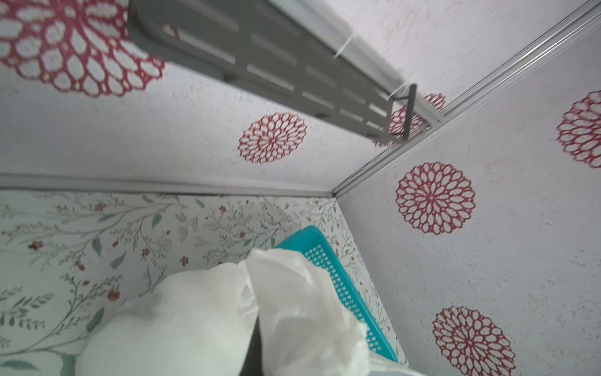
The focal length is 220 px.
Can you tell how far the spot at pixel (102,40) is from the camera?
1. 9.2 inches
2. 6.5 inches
1
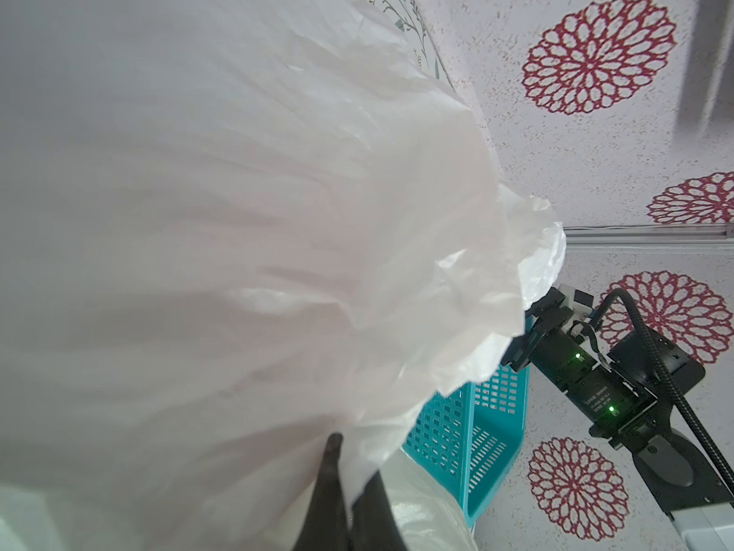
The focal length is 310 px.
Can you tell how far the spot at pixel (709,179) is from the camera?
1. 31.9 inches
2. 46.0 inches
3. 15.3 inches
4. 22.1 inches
4
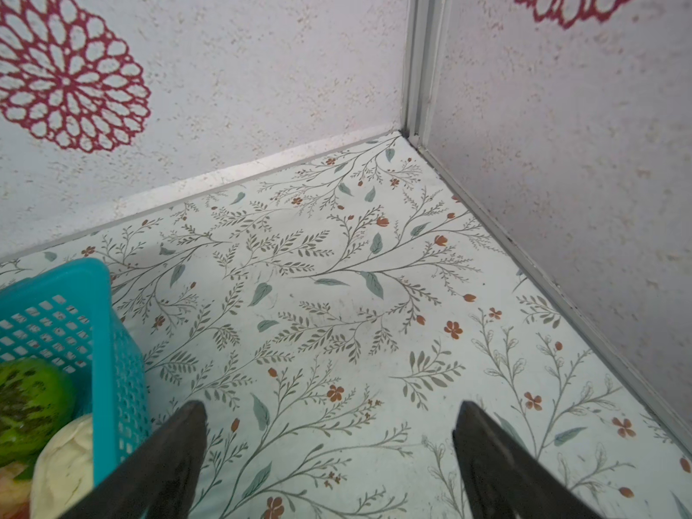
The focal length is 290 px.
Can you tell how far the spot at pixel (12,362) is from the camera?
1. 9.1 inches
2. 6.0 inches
1
